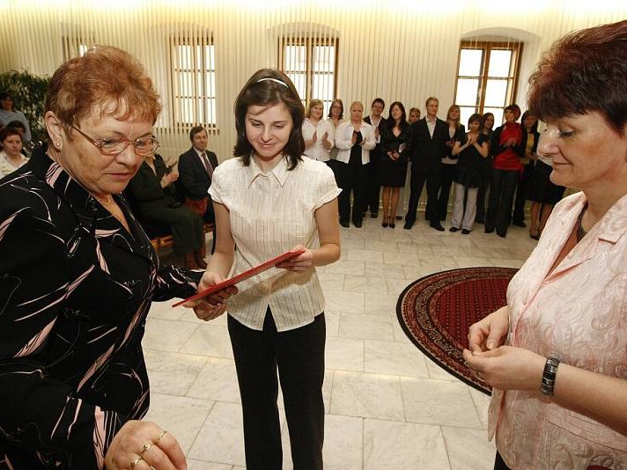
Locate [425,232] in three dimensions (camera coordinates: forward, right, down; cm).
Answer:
(745, 186, -4)

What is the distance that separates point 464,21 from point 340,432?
7.48 metres

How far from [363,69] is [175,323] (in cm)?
605

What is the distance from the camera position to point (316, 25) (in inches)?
324

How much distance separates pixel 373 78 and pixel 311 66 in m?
1.22

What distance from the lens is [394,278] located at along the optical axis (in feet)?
17.6

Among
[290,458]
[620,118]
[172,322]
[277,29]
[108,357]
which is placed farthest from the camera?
[277,29]

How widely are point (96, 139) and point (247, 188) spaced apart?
0.78 metres

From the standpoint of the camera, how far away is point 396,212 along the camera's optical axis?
28.4 ft

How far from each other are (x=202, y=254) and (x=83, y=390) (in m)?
4.66

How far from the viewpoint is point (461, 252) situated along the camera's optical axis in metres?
6.48

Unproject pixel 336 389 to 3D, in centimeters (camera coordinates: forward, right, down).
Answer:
(315, 16, 108)

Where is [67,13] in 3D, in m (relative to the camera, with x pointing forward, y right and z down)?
(8.78, -4.76, -4.28)

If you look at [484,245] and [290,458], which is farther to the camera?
[484,245]

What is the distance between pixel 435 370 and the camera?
3.44 metres

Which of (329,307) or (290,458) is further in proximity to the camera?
(329,307)

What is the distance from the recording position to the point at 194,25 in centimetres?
856

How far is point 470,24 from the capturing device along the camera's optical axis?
25.7 ft

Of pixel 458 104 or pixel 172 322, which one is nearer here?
pixel 172 322

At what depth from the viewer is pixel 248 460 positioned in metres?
2.07

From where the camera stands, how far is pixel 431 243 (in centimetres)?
686

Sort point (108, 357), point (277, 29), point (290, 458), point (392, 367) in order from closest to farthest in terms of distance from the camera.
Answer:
1. point (108, 357)
2. point (290, 458)
3. point (392, 367)
4. point (277, 29)

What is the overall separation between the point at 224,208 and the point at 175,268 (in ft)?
1.08
